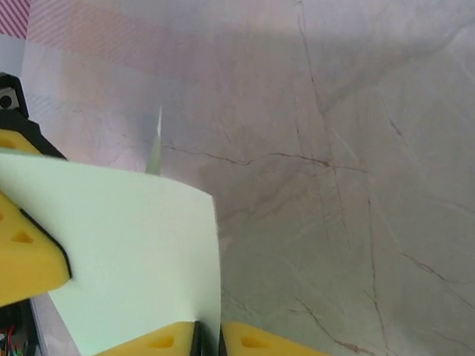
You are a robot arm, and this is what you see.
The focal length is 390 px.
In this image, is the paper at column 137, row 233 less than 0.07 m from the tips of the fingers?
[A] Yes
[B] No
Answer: [A]
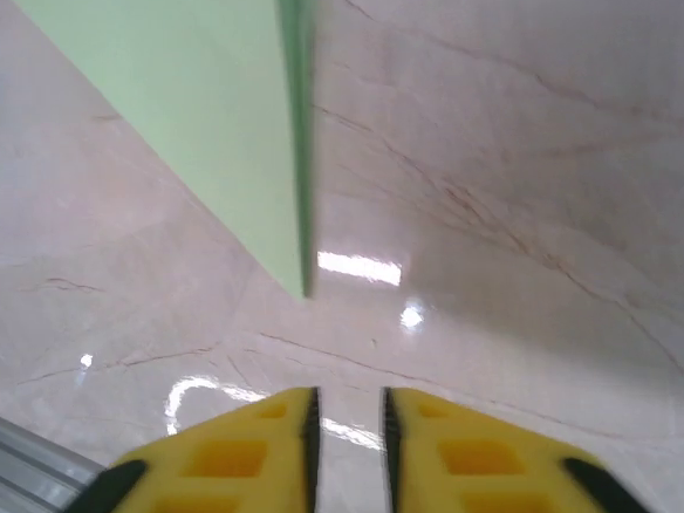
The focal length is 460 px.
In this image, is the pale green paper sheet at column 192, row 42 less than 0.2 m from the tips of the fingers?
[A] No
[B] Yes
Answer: [B]
